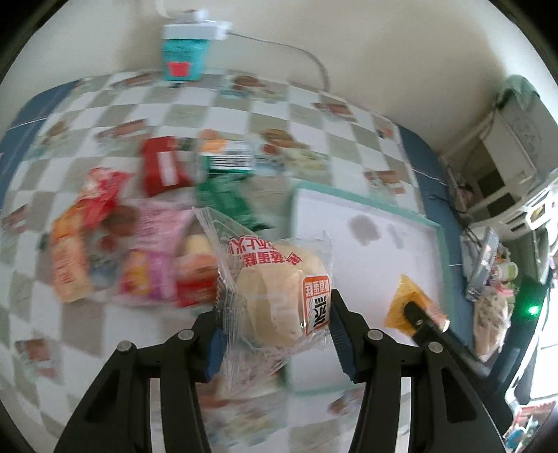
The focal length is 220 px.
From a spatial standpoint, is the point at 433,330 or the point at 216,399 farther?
the point at 216,399

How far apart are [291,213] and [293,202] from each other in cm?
2.5

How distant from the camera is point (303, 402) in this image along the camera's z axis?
0.607ft

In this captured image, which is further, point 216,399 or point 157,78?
point 157,78

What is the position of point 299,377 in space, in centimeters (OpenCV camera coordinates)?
(2.3, 14.8, 19.4)

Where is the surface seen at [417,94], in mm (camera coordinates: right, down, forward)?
(358, -369, 365)

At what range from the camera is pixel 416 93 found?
363mm

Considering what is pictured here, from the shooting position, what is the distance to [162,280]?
0.530ft

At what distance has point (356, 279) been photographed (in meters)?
0.254

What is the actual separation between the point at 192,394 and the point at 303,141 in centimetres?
34.1

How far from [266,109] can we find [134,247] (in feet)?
0.990

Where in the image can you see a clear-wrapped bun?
[279,296]

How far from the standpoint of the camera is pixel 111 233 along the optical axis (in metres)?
0.188

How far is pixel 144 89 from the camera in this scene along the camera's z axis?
26.8 cm

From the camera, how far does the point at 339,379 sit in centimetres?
20.4

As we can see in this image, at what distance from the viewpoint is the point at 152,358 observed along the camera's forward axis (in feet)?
0.204

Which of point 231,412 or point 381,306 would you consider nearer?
point 231,412

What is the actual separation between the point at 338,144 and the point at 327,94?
0.532 ft
